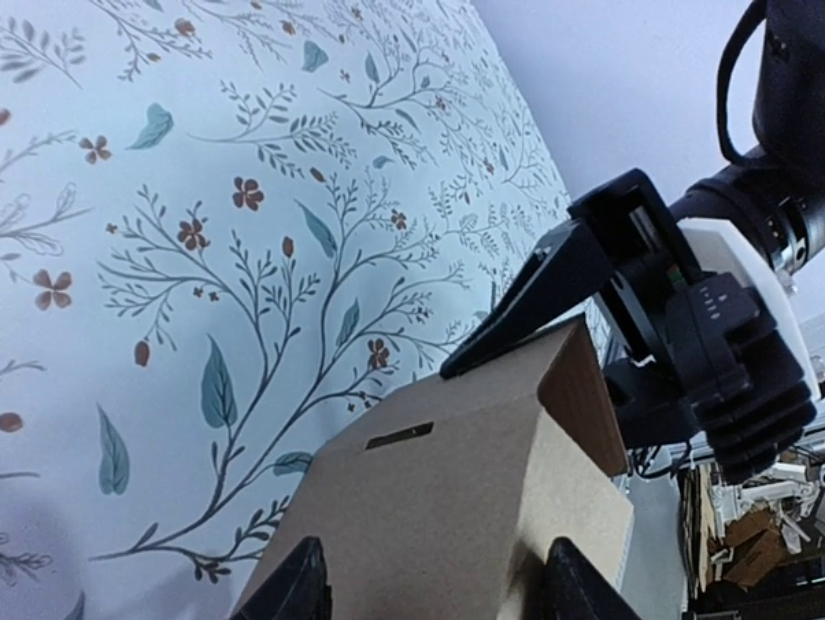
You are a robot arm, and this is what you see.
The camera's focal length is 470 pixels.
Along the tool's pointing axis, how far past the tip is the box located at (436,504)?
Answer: 0.019 meters.
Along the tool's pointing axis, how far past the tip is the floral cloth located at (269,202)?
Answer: 0.134 meters.
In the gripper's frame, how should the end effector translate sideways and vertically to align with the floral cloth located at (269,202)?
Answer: 0.073 meters to the left, 0.054 meters up.
